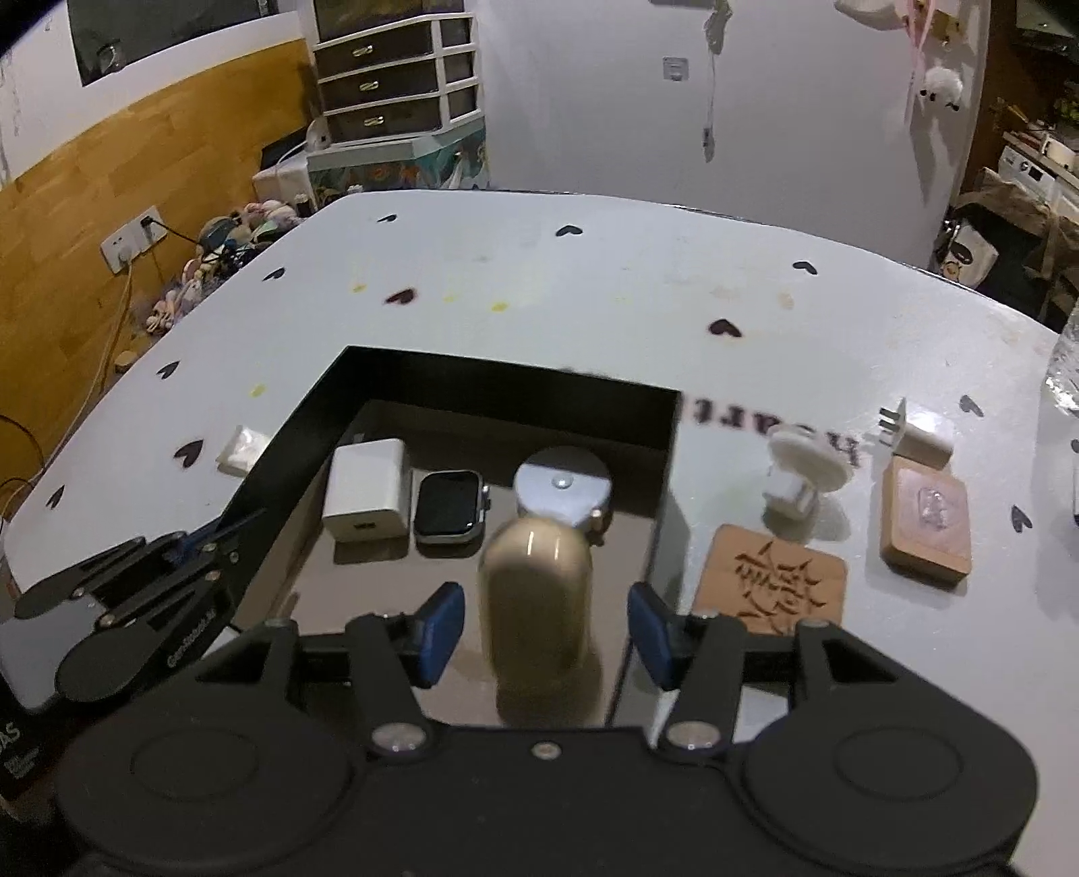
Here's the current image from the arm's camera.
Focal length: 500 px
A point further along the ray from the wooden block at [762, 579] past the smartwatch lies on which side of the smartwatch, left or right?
Left.
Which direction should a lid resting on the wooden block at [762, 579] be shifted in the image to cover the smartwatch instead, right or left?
Left.
